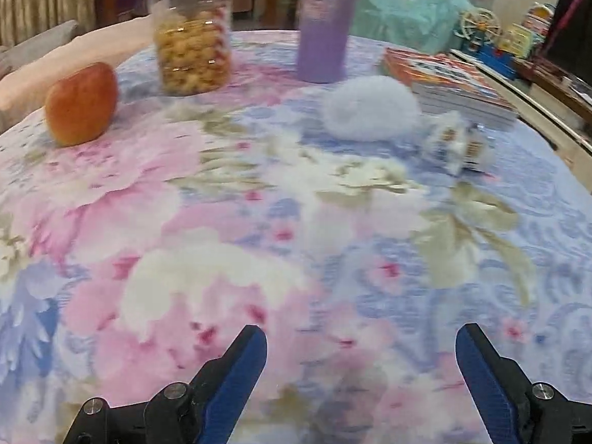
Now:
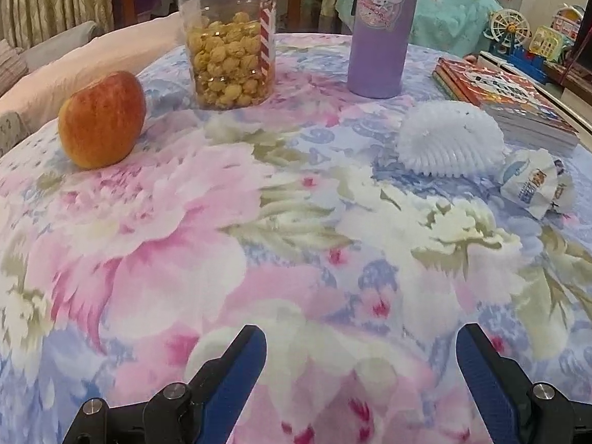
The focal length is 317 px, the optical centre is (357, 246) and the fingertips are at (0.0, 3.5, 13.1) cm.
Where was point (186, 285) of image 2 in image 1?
[135, 221]
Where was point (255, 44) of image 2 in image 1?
[212, 38]
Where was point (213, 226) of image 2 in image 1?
[162, 179]
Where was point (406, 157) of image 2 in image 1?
[330, 125]
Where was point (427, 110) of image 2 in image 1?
[350, 85]
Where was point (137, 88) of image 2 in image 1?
[112, 77]
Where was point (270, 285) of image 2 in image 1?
[197, 217]
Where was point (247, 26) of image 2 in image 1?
[206, 23]
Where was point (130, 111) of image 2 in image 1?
[105, 95]
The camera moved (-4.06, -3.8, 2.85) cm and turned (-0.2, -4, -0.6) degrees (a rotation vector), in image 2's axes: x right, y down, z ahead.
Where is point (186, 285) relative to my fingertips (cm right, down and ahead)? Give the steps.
Same point in image 1: (135, 221)
Lens distortion: too large to triangulate
Depth ≈ 14.5 cm
Right of the camera ≈ -8.8 cm
Down from the camera ≈ 2.0 cm
Offset = (right, down, depth) - fingertips = (-8.8, 2.0, 14.5) - (0.0, 3.5, 13.1) = (-8.8, -1.5, 1.4) cm
If I closed now, would that point be between the fingertips? no
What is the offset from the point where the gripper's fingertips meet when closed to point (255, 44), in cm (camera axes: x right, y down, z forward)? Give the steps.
Same point in image 1: (212, 38)
Lens distortion: too large to triangulate
Depth ≈ 23.8 cm
Right of the camera ≈ -9.5 cm
Down from the camera ≈ -18.7 cm
Offset = (right, down, depth) - fingertips = (-9.5, -18.7, 23.8) - (0.0, 3.5, 13.1) = (-9.5, -22.2, 10.7) cm
If I closed now, would that point be between the fingertips? no
